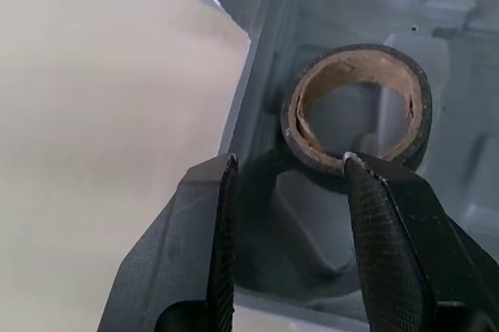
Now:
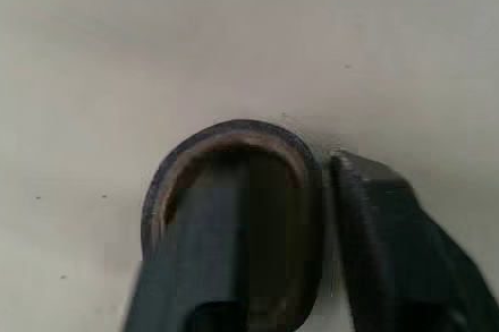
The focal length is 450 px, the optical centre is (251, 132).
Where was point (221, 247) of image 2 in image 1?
on the gripper
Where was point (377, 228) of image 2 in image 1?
on the gripper
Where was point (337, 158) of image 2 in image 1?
on the gripper
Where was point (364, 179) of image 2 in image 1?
on the gripper
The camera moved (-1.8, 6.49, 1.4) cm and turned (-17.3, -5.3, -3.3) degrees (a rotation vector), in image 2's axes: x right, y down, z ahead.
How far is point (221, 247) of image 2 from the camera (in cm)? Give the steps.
Match in image 1: it moves with the camera, so can't triangulate
Depth ≈ 6.5 cm
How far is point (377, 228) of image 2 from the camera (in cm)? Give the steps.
Match in image 1: it moves with the camera, so can't triangulate
Depth ≈ 6.9 cm
